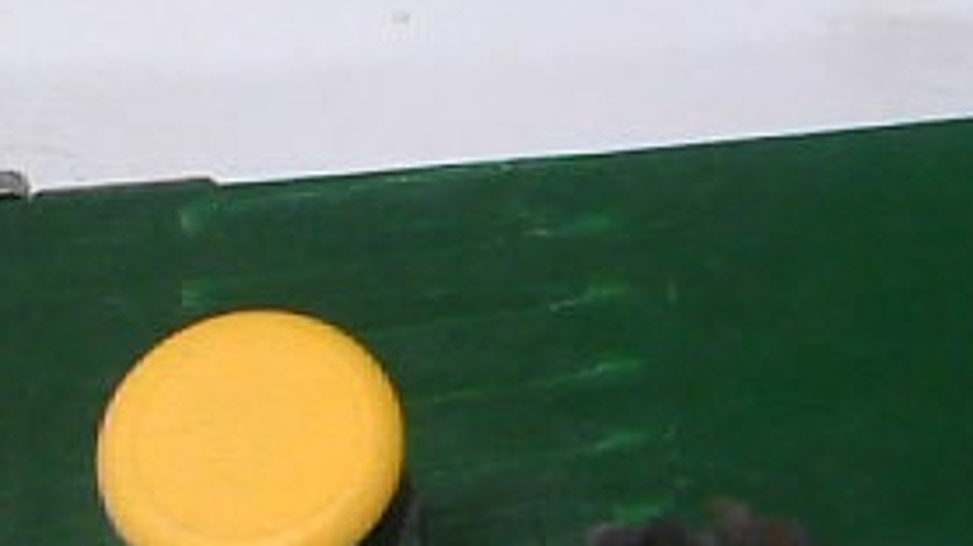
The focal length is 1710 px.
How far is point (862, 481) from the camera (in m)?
0.30
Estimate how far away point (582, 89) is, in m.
0.42
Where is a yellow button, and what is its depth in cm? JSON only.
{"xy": [253, 435], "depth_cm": 22.4}
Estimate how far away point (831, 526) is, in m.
0.30
